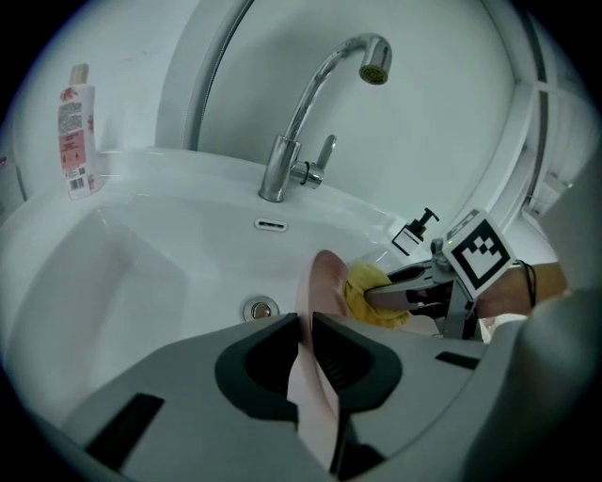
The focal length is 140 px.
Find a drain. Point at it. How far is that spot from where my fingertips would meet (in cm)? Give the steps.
Where the fingertips would meet: pixel (312, 308), depth ≈ 11.0 cm
Drain: pixel (260, 307), depth ≈ 23.2 cm
Ahead = object depth − fingertip depth = 23.2 − 11.0 = 12.2 cm
Right of the fingertips ≈ -8.3 cm
Down from the fingertips ≈ 6.0 cm
Straight-line distance = √(ahead² + right² + down²) = √(12.2² + (-8.3)² + 6.0²) = 15.9 cm
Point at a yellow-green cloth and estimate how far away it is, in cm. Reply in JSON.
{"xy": [364, 277], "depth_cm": 21.2}
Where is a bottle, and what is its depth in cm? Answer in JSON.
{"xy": [408, 238], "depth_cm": 33.8}
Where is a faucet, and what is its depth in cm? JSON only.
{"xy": [283, 165], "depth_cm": 20.6}
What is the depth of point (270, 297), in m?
0.253
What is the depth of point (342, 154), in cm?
39.9
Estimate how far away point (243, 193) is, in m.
0.226
